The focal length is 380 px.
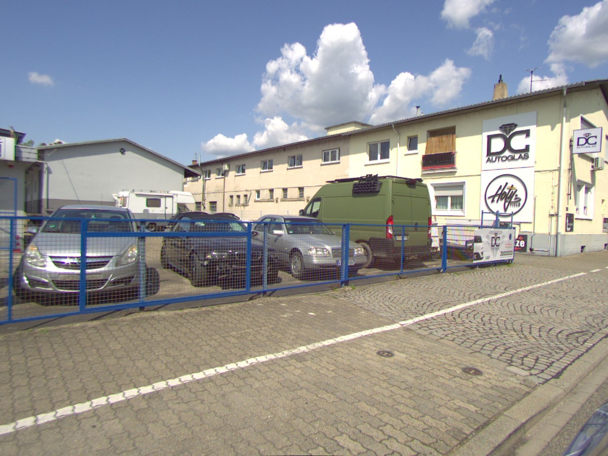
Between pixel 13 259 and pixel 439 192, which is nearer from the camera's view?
pixel 13 259

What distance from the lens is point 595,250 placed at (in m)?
19.2

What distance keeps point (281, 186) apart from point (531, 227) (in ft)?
65.4

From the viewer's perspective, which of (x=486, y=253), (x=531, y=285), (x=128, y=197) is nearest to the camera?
(x=531, y=285)

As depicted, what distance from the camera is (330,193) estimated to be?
39.4ft

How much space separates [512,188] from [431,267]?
32.5 ft

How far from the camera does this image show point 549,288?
27.3 ft

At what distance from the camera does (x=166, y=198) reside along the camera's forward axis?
2685 cm

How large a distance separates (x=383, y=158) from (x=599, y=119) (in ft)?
37.2

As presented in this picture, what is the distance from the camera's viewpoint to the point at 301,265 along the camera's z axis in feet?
28.1

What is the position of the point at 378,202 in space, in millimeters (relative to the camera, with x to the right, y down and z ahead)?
(2064, -678, 10455)

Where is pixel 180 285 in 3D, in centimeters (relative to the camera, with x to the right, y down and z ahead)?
(-234, 106, 715)

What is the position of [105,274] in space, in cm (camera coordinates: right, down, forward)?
(-290, 66, 552)

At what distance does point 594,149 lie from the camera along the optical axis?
16.0 meters

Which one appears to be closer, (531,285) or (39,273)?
(39,273)

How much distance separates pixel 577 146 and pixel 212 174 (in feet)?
113

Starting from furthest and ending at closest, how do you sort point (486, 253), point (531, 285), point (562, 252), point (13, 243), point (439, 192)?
point (439, 192) > point (562, 252) > point (486, 253) > point (531, 285) > point (13, 243)

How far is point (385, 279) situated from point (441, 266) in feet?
7.88

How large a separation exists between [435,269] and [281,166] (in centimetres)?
2355

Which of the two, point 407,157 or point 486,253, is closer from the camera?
point 486,253

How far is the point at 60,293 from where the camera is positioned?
528 centimetres

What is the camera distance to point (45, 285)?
17.1ft

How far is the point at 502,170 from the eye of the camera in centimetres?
1867
